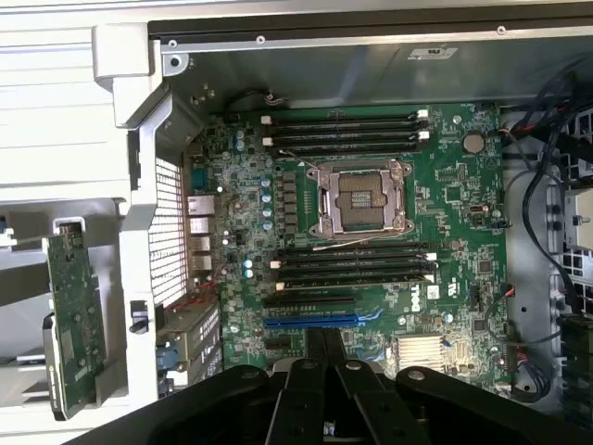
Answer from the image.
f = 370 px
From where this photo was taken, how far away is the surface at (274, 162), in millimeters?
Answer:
Roughly 355 mm
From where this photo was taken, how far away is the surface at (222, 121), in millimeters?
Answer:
Roughly 355 mm
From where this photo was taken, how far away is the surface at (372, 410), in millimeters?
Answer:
Roughly 85 mm
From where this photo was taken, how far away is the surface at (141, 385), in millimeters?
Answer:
Roughly 208 mm
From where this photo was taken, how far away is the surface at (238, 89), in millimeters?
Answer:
Roughly 292 mm
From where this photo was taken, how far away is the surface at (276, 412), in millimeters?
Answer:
Roughly 85 mm
